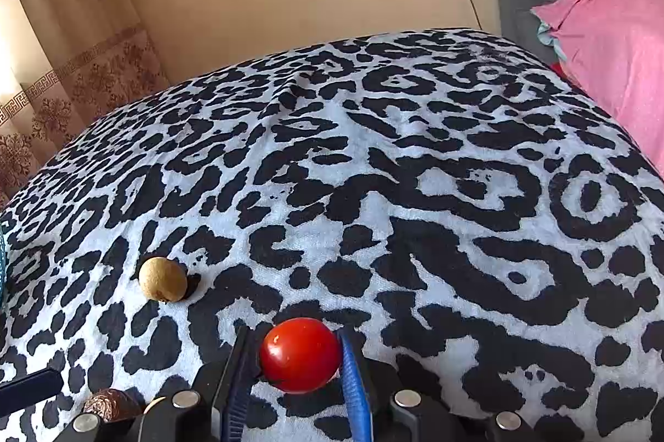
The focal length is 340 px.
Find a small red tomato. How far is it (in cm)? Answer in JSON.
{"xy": [300, 353], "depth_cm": 10.6}
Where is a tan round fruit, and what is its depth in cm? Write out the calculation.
Position in the image: (160, 276)
Endpoints: (163, 257), (163, 302)
Apparent span = 302 - 257 = 45 px
True span ~ 2.5 cm
Depth = focal length * true span / apparent span = 340 * 2.5 / 45 = 18.9 cm
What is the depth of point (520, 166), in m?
0.177
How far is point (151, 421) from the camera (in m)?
0.067
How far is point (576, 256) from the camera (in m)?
0.130
